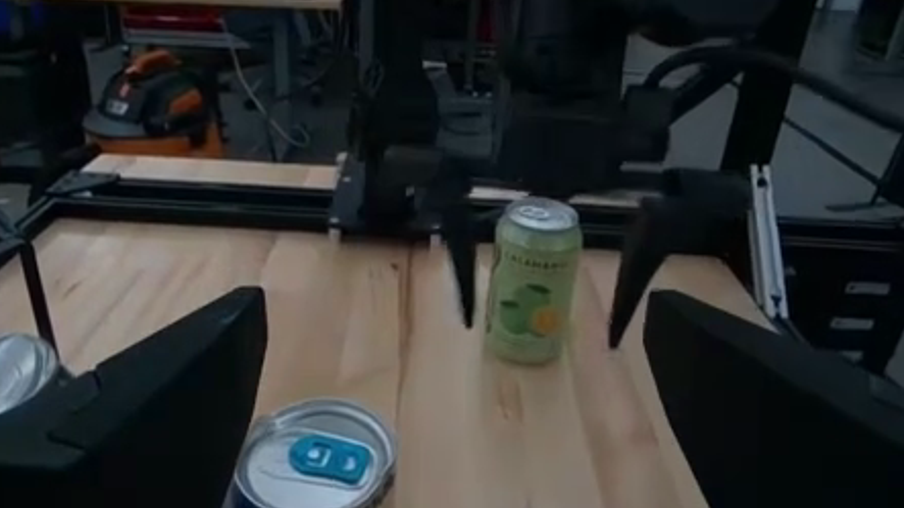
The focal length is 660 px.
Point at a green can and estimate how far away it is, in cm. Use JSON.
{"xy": [541, 239], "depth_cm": 48.5}
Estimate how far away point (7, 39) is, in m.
2.976
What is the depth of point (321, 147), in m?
3.208
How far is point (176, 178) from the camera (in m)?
0.815
